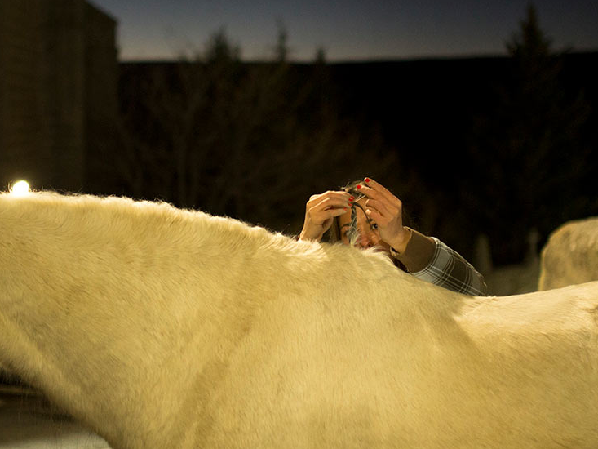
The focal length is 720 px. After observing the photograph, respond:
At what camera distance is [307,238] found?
7.75 ft

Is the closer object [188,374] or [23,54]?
[188,374]

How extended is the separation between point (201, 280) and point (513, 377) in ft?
2.88

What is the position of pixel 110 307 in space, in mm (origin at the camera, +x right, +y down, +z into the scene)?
(-510, 223, 1941)

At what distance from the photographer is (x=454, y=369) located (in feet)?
6.30

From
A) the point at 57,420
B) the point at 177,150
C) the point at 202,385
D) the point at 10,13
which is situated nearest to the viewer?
the point at 202,385

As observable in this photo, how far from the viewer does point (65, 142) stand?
729 inches

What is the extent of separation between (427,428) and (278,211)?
20.1 metres

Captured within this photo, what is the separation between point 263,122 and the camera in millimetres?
22589

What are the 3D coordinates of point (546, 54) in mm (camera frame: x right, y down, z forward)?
(9503, -6548, 27710)

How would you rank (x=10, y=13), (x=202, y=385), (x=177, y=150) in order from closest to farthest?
1. (x=202, y=385)
2. (x=10, y=13)
3. (x=177, y=150)

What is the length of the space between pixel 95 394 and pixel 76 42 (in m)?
17.5

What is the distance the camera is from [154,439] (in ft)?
6.21

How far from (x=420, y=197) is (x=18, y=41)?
16396 mm

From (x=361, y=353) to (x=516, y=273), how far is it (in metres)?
17.9

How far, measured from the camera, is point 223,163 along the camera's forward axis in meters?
22.4

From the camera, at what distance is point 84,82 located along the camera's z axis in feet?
65.6

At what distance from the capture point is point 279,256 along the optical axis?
2.03 m

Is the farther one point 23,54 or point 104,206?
point 23,54

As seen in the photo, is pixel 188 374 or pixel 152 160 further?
pixel 152 160

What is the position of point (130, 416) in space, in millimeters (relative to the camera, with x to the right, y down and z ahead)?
(-450, 514, 1925)

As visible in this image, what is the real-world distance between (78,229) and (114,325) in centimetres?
29

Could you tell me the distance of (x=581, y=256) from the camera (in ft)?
18.9
